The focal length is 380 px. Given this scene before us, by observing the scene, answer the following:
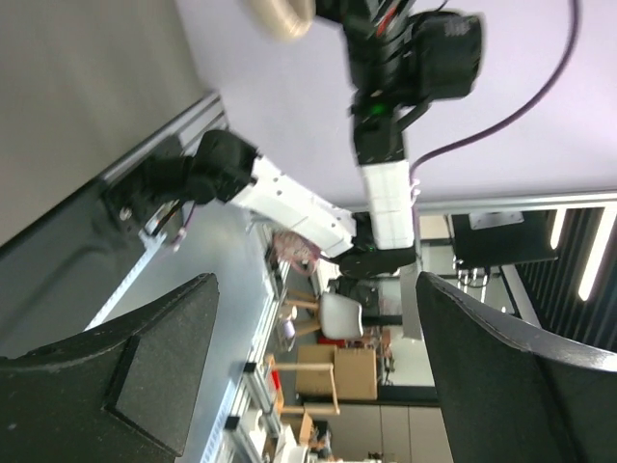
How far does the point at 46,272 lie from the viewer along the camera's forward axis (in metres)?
0.361

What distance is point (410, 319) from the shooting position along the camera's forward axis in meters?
1.056

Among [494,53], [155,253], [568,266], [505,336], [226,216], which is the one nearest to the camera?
[505,336]

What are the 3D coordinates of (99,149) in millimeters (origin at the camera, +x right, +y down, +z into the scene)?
(-253, -97, 441)

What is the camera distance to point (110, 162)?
0.461m

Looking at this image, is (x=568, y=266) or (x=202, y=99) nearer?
(x=202, y=99)

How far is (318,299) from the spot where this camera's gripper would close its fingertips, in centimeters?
389.6

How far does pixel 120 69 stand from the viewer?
0.480 meters

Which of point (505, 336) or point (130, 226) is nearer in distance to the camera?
point (505, 336)

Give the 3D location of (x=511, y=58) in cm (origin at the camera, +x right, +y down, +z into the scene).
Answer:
(34.3, -30.1, 64.6)

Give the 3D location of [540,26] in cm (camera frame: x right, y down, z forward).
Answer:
(37.2, -33.7, 61.1)

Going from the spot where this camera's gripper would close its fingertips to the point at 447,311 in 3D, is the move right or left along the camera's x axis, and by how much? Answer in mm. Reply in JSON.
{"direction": "right", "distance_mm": 39}

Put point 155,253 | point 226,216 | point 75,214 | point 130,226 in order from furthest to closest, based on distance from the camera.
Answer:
point 226,216 > point 155,253 > point 130,226 > point 75,214

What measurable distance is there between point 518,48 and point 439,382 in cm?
70.1

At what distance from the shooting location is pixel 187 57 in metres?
0.647

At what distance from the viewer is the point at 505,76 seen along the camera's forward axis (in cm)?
66.6

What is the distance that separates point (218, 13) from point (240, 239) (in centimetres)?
43.9

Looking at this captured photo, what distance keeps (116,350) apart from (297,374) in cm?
411.9

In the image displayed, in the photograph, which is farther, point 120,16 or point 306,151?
point 306,151

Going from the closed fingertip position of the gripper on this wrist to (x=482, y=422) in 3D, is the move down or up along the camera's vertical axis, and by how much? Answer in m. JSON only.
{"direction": "down", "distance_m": 0.026}

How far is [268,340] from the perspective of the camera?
107.1cm

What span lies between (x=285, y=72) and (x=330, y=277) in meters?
0.969

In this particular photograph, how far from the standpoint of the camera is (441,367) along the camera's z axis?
0.386 ft

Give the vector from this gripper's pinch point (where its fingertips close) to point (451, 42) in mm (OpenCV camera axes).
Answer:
(119, -184, 175)

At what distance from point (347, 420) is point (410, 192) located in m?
4.242

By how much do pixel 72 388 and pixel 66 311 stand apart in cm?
38.4

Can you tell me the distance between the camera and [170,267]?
22.20 inches
